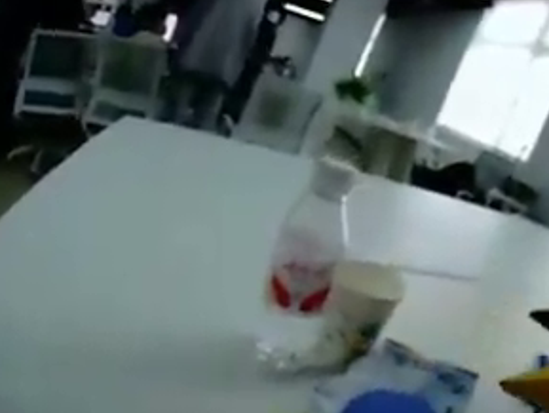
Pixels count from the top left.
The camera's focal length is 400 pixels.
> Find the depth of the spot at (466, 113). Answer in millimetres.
Somewhere near 3941 millimetres.
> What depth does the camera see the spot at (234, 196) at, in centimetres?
The camera is 69.0 centimetres from the spot at (234, 196).
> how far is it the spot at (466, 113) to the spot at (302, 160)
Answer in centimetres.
Roughly 357.7 centimetres.
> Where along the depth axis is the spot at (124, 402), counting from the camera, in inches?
Approximately 10.0 inches.
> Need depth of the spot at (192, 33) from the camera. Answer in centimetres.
It's about 194.8 centimetres away.
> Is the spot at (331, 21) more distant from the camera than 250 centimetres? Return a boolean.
True
